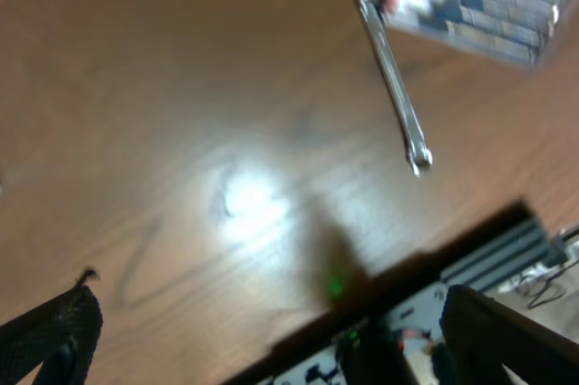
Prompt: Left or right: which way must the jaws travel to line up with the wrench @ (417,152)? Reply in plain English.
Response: My answer: right.

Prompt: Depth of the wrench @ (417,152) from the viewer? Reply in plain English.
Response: The wrench @ (417,152) sits about 0.304 metres away.

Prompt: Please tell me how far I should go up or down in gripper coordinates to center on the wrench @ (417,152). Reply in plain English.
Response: It's 0.030 metres down in the gripper's frame.

